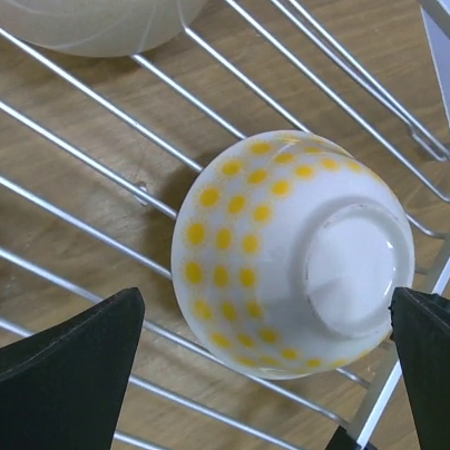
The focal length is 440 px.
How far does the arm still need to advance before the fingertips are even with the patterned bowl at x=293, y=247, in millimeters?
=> About 21 millimeters.
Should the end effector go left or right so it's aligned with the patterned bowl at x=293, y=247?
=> Right.
